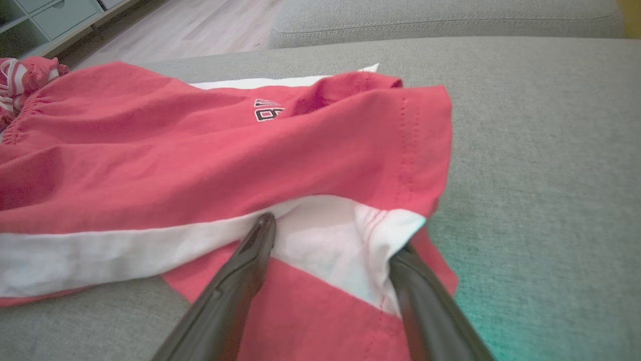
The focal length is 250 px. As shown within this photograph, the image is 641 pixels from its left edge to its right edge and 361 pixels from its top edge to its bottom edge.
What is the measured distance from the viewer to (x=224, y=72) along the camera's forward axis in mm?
243

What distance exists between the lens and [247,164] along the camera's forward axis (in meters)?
0.10

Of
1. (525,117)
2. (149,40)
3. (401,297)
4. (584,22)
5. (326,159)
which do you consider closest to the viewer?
(401,297)

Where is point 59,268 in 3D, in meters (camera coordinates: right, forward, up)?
(-0.121, 0.108, -0.031)

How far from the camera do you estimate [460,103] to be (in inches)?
6.12

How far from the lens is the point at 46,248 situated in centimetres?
10.6

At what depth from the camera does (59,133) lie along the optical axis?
0.544 feet

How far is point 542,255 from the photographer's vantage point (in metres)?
0.10

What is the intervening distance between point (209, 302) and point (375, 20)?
43.2cm

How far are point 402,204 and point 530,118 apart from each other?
0.378 feet

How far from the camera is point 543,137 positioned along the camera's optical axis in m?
0.13

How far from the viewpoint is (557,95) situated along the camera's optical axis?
150 mm

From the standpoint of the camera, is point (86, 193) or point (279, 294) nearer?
point (279, 294)

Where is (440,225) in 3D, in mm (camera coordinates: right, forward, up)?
(54, 109, -11)

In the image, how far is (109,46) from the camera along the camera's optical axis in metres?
1.65

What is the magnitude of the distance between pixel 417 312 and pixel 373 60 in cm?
20.8

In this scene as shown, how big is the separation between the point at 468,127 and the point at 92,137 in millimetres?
244

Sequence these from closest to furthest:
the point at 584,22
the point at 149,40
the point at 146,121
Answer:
1. the point at 146,121
2. the point at 584,22
3. the point at 149,40

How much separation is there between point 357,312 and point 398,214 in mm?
37

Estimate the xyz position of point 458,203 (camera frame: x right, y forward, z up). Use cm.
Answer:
(6.5, 11.4, -0.1)

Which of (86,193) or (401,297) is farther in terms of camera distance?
(86,193)

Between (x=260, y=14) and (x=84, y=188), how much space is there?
176.1 centimetres

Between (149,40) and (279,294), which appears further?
(149,40)
